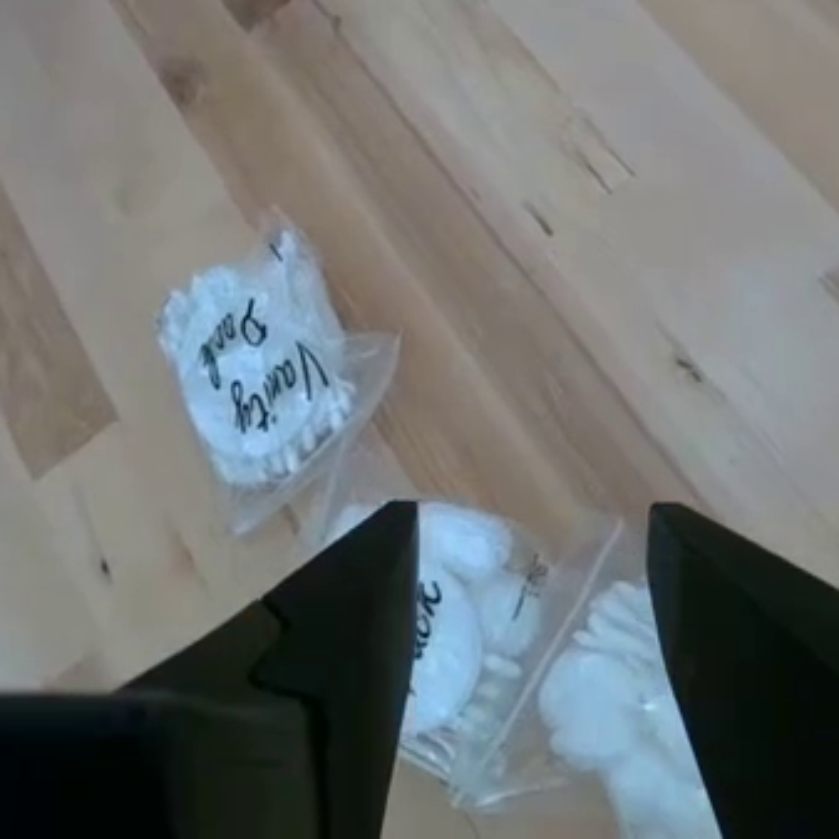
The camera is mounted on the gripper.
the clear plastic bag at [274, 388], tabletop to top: 41 mm
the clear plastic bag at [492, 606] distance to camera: 247 mm
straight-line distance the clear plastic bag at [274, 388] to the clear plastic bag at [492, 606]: 106 mm
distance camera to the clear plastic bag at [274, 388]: 280 mm
